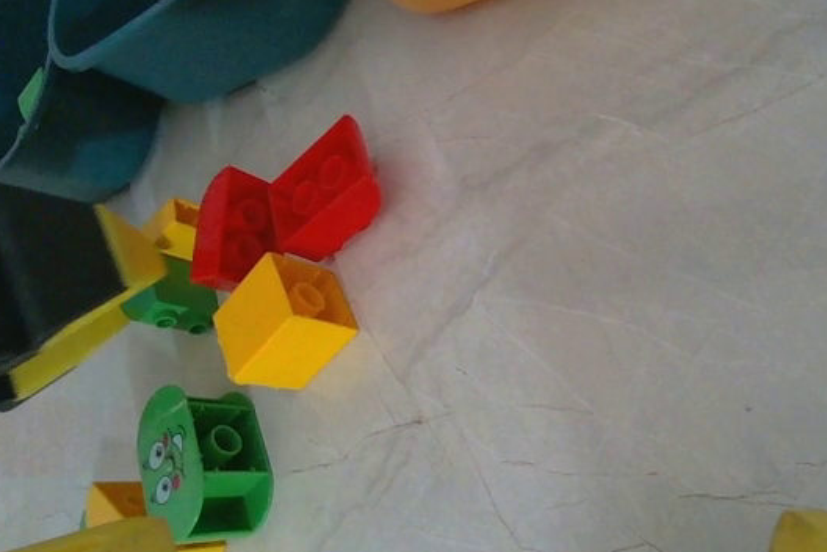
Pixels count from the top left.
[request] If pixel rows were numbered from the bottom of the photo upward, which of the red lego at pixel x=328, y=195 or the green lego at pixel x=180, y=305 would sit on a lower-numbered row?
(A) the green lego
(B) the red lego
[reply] A
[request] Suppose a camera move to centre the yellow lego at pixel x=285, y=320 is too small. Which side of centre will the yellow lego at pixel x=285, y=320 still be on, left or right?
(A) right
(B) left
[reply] B
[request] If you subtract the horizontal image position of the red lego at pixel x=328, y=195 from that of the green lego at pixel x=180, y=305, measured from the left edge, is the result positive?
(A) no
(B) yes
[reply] A
